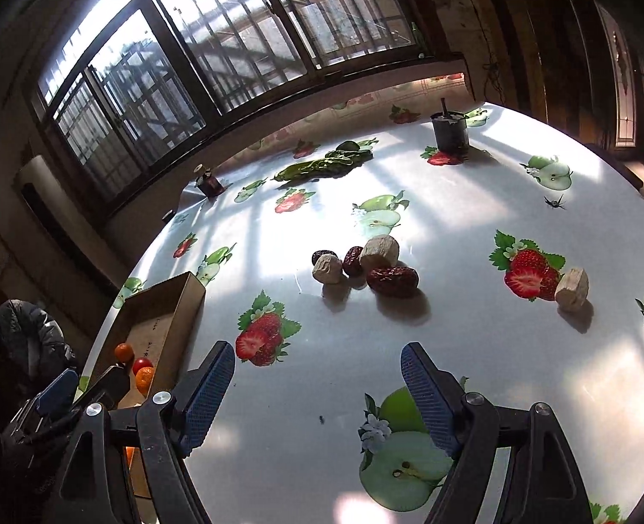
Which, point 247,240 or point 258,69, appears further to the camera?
point 258,69

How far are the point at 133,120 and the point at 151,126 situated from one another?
16.4cm

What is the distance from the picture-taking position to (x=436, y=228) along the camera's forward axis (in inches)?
10.18

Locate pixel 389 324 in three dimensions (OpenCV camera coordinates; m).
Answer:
(0.056, 0.051, 0.204)

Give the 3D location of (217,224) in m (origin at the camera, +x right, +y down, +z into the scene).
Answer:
(-0.216, -0.080, 0.509)

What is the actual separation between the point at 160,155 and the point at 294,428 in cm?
185.9

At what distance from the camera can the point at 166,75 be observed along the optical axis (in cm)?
103.9

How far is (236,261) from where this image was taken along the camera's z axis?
0.37 metres

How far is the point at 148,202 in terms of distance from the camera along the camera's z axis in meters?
1.45

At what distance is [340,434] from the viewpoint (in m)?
0.15

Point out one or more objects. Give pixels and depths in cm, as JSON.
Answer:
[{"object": "bare tablecloth", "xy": [470, 219], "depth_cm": 24.8}]

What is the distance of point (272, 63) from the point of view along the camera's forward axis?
3.551 feet

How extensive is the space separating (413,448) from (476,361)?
7.4cm

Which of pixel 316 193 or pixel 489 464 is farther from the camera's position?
pixel 316 193

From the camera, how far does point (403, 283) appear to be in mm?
205

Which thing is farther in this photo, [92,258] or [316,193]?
[92,258]

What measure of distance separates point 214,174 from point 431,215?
2.276ft

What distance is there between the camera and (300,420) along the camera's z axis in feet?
0.56
